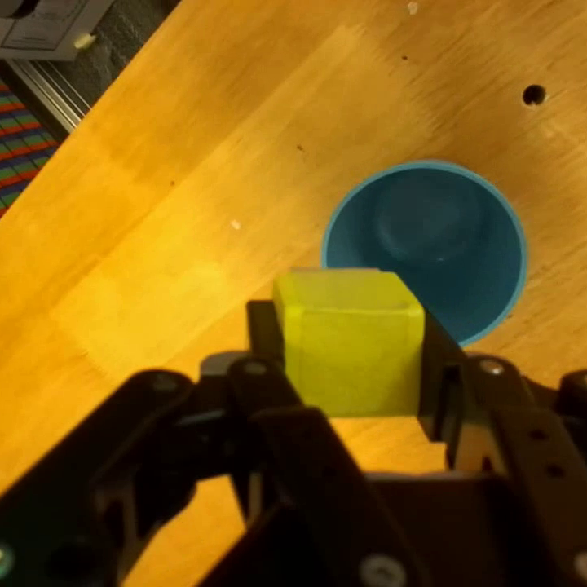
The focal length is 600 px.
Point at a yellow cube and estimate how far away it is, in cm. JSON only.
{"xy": [353, 363], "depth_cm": 14.5}
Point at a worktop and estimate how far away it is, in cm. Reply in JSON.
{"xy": [137, 286], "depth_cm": 38.6}
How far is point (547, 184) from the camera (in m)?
0.286
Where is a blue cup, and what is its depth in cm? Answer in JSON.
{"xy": [470, 277], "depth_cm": 28.8}
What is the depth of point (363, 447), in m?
0.369
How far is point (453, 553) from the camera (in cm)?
8.1
